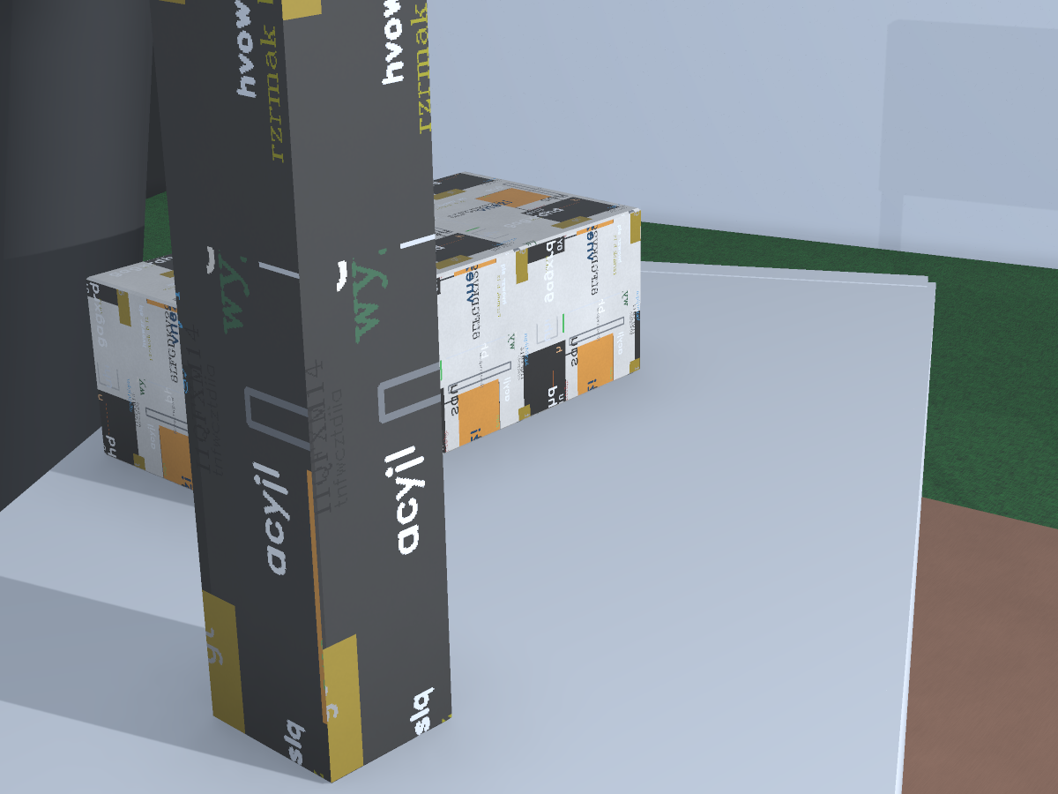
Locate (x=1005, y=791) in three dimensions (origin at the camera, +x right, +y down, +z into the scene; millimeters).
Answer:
(270, 223, 1038)

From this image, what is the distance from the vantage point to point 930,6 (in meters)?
4.008

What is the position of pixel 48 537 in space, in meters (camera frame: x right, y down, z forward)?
(-0.144, 0.042, 0.548)

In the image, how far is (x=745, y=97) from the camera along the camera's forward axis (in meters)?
4.266

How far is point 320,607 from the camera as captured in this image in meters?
0.405

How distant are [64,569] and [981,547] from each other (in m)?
0.929

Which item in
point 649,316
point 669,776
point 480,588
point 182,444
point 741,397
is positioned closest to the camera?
point 669,776

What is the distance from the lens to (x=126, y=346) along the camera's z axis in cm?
57.9

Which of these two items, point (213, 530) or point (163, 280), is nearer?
point (213, 530)

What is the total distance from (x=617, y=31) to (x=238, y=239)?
406.0cm

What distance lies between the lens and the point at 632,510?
55.9cm

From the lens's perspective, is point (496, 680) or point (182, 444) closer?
point (496, 680)

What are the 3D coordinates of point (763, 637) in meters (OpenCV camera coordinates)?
(0.062, 0.063, 0.484)

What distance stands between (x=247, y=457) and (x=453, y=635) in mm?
103

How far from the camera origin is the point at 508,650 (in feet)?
1.572

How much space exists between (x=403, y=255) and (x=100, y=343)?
0.727 ft

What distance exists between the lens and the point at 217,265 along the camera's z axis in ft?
1.299

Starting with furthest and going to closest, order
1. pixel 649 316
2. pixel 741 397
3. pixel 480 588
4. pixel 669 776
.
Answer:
pixel 649 316 → pixel 741 397 → pixel 480 588 → pixel 669 776

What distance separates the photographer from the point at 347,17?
370 millimetres

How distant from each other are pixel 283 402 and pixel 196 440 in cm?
3.8

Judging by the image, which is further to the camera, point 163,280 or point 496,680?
point 163,280

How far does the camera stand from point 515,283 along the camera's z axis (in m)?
0.609

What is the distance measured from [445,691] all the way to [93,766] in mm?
85
